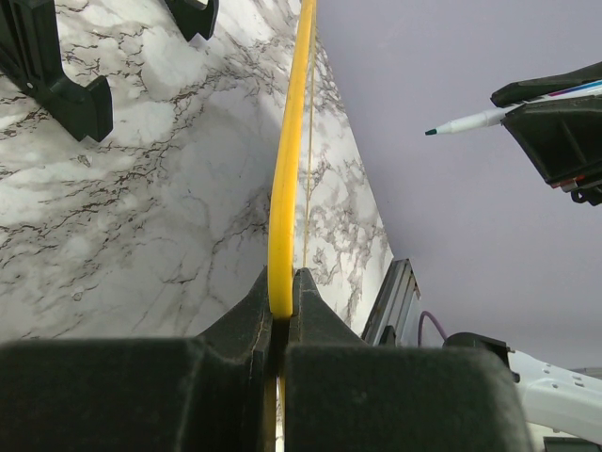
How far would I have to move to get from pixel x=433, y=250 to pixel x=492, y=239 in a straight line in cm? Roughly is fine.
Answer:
10
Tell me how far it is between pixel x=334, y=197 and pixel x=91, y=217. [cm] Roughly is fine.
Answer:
34
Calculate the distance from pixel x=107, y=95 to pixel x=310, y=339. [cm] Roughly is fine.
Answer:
16
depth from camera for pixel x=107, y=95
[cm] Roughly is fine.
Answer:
17
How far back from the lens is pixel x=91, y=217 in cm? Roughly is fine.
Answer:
19
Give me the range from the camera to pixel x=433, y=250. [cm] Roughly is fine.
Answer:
70
